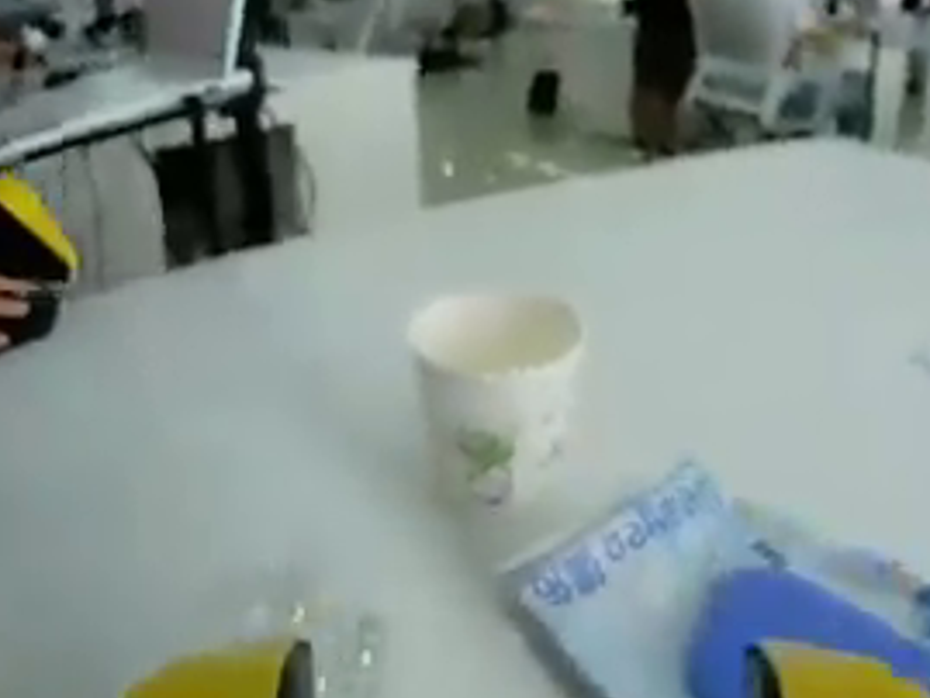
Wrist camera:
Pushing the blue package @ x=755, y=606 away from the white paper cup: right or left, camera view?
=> right
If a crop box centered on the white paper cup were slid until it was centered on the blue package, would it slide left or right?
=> right
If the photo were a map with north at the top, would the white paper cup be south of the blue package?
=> no
